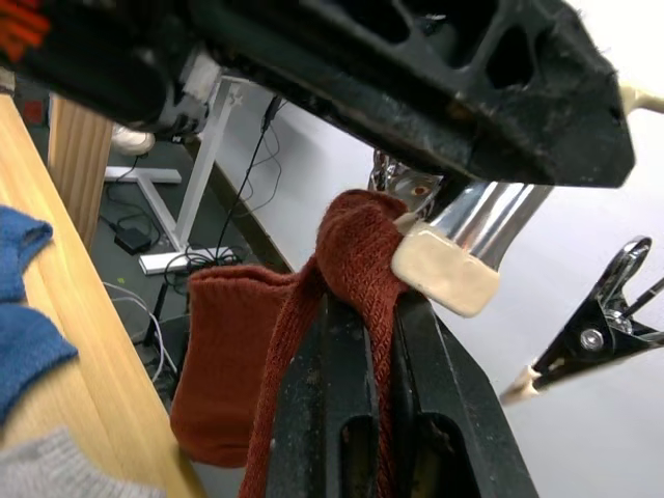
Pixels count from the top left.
The image puts the surface at [16, 157] at a depth of fourteen inches.
The real-world distance between the surface at [16, 157] and the surface at [424, 105] is approximately seventeen inches.
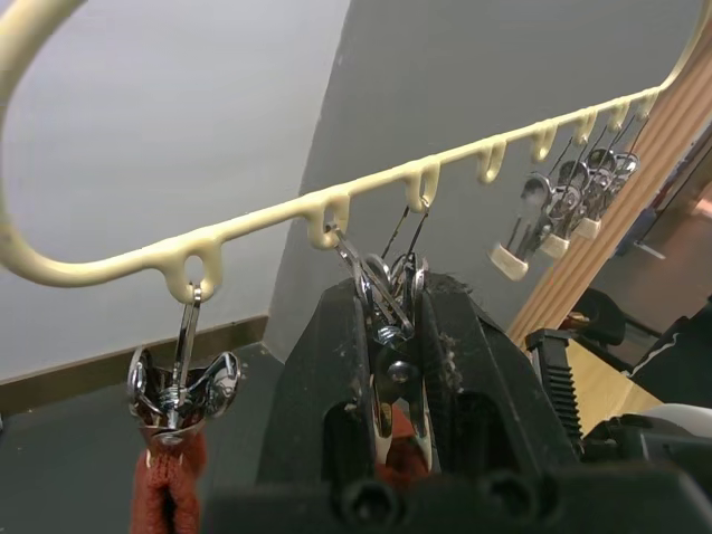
The image puts the surface at [456, 315] at a depth of three inches.
The real-world distance between the surface at [675, 148] and the surface at [179, 480] is approximately eighteen inches.
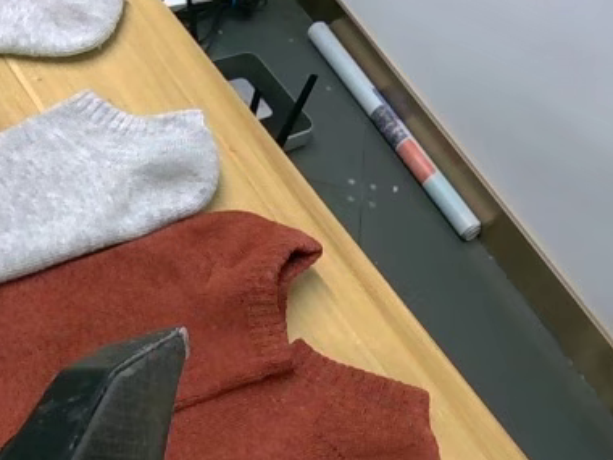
The image puts the surface at [65, 129] at a depth of thirteen inches.
The real-world distance between the surface at [326, 338] and the surface at [204, 15] is approximately forty-seven inches.
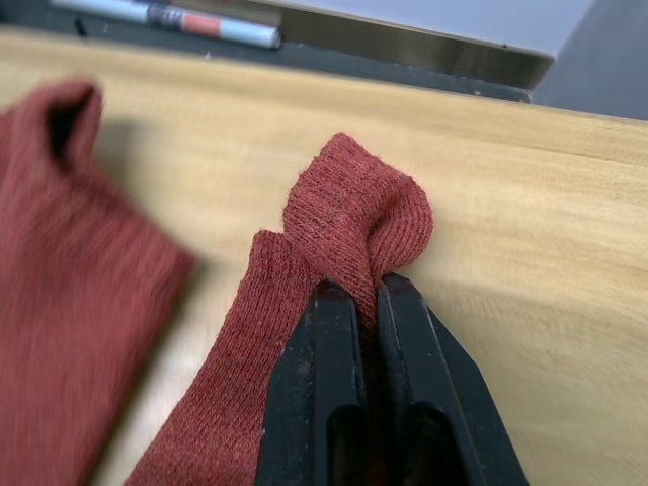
The image puts the surface at [555, 209] at a depth of five inches.
The real-world distance between the surface at [568, 297] and the surface at [206, 84] is approximately five inches.
